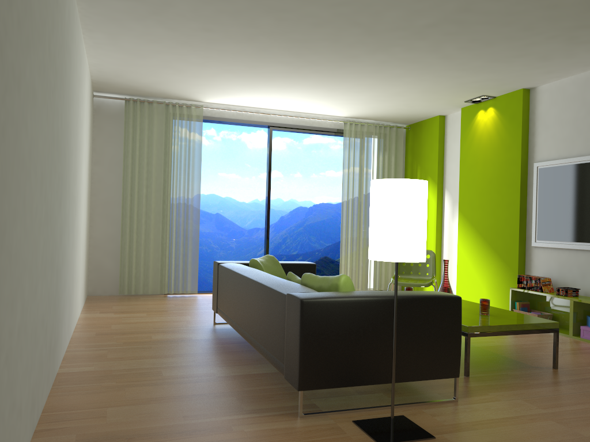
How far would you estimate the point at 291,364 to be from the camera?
9.06ft

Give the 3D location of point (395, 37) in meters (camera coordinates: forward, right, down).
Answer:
(4.37, 0.86, -1.57)

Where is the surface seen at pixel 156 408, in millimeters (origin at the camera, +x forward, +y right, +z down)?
(2747, -745, 1008)

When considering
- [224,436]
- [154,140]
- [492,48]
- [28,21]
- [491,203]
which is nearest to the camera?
[28,21]

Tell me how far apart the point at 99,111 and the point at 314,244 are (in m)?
8.01

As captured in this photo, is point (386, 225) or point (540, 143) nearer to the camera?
point (386, 225)

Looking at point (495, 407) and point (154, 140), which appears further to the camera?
point (154, 140)

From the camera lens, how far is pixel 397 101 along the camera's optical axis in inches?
260

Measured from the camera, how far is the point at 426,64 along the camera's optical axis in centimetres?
508

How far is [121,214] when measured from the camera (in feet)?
21.8

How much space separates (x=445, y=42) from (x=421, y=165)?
11.2ft

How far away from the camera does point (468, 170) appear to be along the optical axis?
6.69 m

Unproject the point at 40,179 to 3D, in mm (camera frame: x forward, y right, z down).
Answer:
(2341, -1168, -191)

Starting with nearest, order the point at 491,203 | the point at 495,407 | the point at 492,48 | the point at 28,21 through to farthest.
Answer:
the point at 28,21 → the point at 495,407 → the point at 492,48 → the point at 491,203

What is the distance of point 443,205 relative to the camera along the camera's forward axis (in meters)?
7.34

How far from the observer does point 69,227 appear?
3.85 metres

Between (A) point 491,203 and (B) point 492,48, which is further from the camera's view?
(A) point 491,203

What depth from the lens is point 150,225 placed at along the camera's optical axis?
265 inches

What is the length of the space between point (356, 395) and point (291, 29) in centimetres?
292

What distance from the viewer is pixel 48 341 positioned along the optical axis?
283cm

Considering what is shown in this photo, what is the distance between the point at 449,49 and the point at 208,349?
3.35 meters

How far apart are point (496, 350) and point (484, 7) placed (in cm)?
273

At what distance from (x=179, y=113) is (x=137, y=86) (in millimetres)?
778
